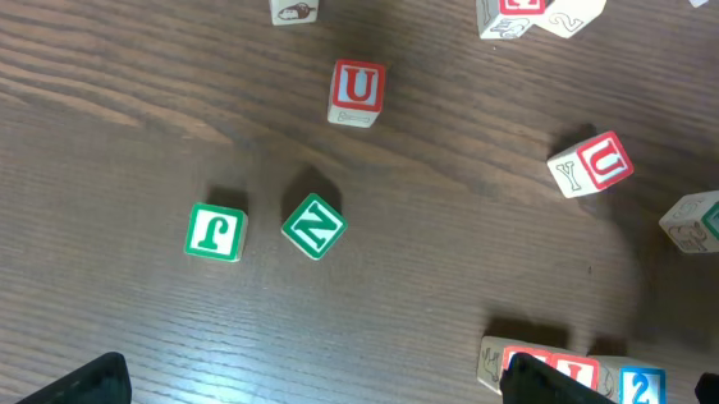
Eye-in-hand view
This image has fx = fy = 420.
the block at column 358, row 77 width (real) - 3.2 cm
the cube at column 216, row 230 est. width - 3.1 cm
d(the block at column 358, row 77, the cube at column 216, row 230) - 12.5 cm
